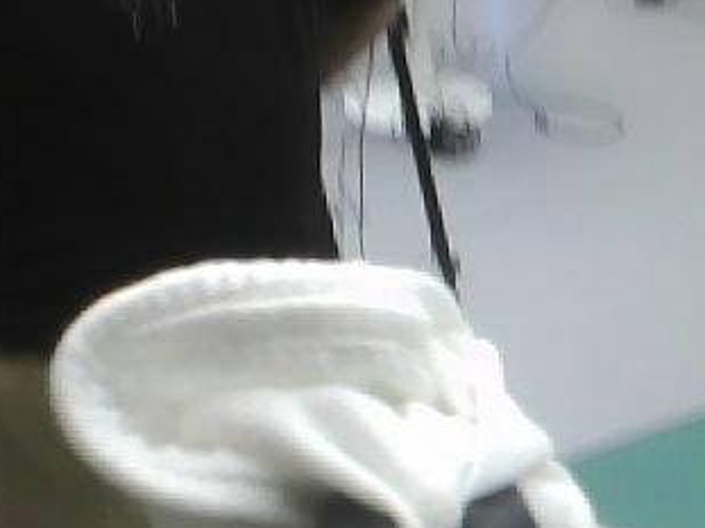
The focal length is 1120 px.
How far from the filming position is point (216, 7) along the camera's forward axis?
31.38 inches

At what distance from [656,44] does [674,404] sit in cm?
178.3

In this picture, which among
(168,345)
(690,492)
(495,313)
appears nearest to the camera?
(168,345)

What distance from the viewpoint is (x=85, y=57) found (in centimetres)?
77.4

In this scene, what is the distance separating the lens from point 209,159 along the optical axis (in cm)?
84.4

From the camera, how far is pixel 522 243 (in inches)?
90.36

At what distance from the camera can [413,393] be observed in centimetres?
12.0

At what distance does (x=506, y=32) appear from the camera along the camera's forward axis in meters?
3.41

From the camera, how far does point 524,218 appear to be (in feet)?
7.85

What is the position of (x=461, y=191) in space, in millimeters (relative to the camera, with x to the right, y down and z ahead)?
(245, -164, 2512)

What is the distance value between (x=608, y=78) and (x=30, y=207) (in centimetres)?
249.1

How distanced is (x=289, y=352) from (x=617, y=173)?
8.307 feet

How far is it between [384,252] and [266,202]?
55.44 inches

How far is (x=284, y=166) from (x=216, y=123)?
0.260 feet

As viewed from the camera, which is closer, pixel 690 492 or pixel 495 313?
pixel 690 492

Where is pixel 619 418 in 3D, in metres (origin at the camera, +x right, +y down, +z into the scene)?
(0.431, 0.249, 1.780)

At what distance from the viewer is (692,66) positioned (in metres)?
3.14

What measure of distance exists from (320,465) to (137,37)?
705 millimetres

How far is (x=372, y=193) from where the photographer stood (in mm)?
2526

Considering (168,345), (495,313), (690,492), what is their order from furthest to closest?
1. (495,313)
2. (690,492)
3. (168,345)

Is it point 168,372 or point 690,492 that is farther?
point 690,492

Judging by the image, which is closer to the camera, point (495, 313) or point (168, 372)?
point (168, 372)

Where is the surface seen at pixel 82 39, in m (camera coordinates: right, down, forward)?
(-0.179, -0.150, 0.768)
